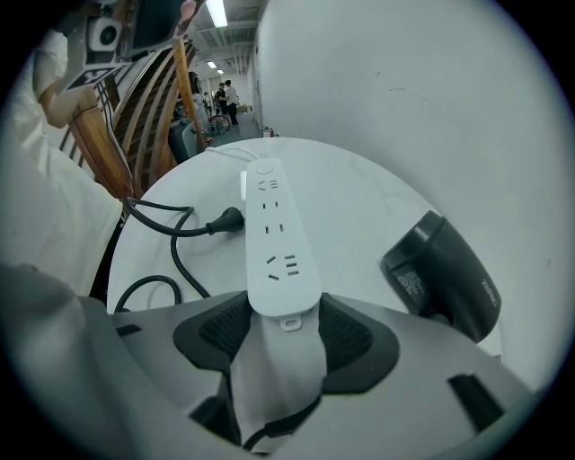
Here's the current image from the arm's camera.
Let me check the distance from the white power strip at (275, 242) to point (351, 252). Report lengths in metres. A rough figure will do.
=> approx 0.09 metres
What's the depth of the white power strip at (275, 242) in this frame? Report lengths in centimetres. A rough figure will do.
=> Looks like 10 centimetres.
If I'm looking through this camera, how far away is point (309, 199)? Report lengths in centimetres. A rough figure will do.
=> 19 centimetres.
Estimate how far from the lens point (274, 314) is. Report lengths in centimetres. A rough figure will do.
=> I'd estimate 8 centimetres.
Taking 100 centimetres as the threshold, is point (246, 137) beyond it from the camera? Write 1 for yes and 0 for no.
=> 1
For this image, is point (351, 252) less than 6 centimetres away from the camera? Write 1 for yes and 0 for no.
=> 0
